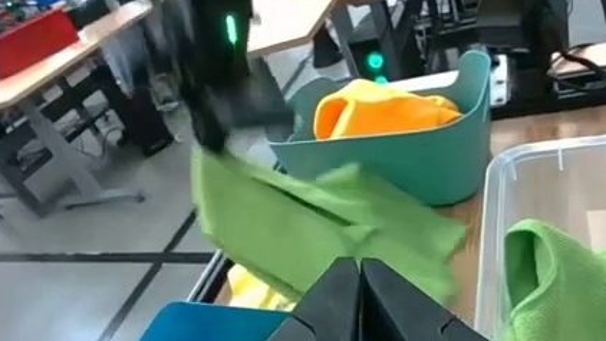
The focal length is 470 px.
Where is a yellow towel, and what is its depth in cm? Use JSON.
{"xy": [368, 110], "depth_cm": 55.7}
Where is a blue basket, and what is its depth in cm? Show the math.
Location: (432, 161)
Opposite edges: (279, 160), (488, 122)
Size in pixels = √((488 − 279)² + (160 − 122)²) = 212 px
Physical size ≈ 25.1 cm
Depth = focal length × physical size ÷ size in pixels = 470 × 25.1 ÷ 212 = 55.6 cm
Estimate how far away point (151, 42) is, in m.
0.323
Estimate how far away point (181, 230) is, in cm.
257.3
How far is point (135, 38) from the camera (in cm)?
31.4
